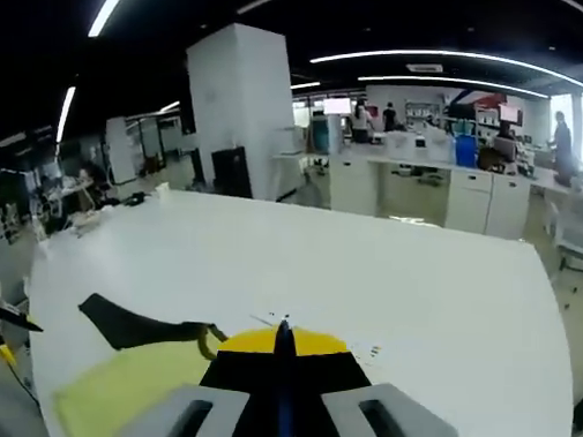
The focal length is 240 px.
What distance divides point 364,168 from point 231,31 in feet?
7.57

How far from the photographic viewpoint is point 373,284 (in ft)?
1.81

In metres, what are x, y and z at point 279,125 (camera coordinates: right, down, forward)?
(-0.154, -1.278, 3.172)

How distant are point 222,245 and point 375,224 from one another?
54.9cm

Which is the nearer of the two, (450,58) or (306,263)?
(306,263)

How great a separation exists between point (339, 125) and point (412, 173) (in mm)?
2558

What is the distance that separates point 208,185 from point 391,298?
10.636 feet

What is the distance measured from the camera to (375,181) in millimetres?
2467

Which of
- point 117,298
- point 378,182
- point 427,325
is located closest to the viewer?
point 427,325

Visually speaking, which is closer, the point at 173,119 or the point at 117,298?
the point at 117,298

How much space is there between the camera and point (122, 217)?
1.23m

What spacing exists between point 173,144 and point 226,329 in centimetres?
608.3

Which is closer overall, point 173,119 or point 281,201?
point 281,201

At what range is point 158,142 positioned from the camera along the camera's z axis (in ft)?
18.04

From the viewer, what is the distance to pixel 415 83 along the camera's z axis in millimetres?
5338

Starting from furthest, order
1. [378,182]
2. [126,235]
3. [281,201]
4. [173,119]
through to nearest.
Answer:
[173,119], [281,201], [378,182], [126,235]

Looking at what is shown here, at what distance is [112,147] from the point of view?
15.475 feet

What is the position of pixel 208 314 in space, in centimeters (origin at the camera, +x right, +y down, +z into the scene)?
(-18.9, 21.9, 50.5)

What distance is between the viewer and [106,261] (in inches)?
29.43

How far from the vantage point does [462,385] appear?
25.4cm

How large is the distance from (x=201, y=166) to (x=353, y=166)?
231.0 centimetres

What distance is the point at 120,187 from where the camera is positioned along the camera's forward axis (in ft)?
15.64

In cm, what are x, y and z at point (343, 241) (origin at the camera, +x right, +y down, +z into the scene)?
(16.5, 7.3, 76.3)
